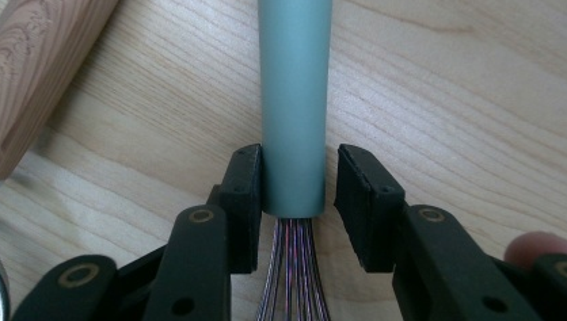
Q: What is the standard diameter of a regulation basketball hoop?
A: A regulation basketball hoop has an inside diameter of 18 inches, or approximately 46 centimetres.
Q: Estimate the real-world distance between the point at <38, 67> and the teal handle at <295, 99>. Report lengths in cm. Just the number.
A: 8
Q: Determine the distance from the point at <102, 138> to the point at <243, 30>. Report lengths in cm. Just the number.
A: 7
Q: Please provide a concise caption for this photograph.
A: Two black gripper fingers are positioned on either side of an object on a light wooden surface.
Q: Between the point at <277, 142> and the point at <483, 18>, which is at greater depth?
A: point at <483, 18>
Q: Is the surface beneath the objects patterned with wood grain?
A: Yes, the surface displays a visible wood grain.
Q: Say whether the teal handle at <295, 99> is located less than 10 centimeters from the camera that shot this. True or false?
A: true
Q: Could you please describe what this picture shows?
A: The picture shows a teal cylindrical object with thin, dark strands extending from its lower end, situated between two black gripper fingers above a pale wooden surface, with a piece of wood at the upper left.
